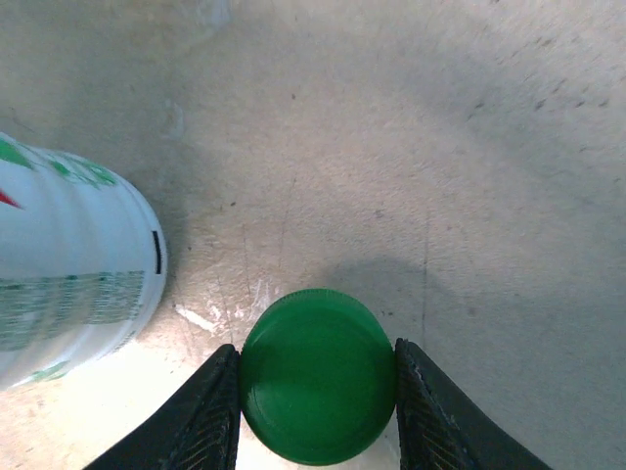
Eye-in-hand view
Estimate depth: the white bottle near (68, 264). Answer: 8.1 cm
Estimate depth: pixel (469, 230). Answer: 13.0 cm
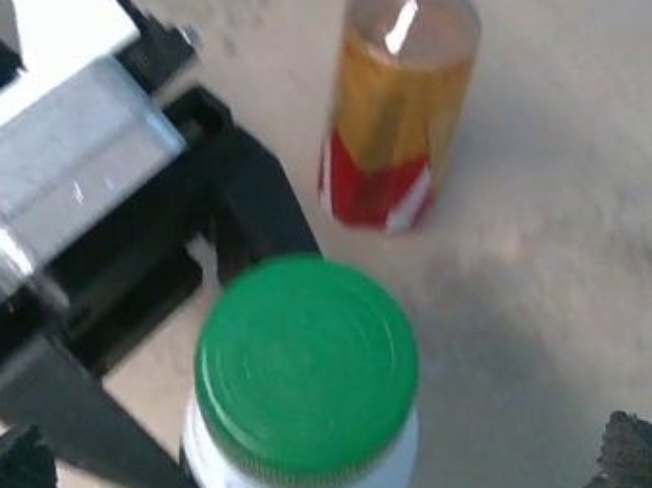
Estimate depth: the green cap near (307, 363). Answer: 12.9 cm
Estimate depth: pixel (604, 249). Answer: 45.4 cm
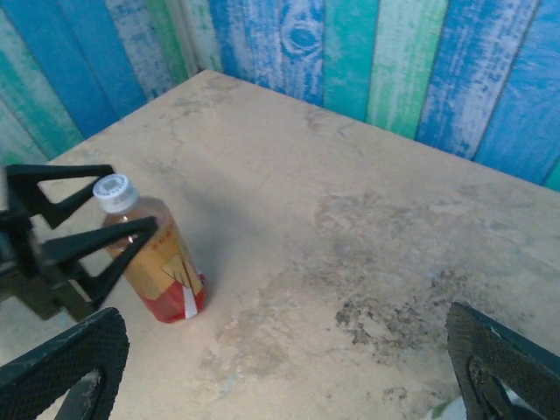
Estimate depth: pixel (500, 367). Answer: 7.2 cm
Estimate depth: the white cap near (115, 192). Answer: 27.2 cm
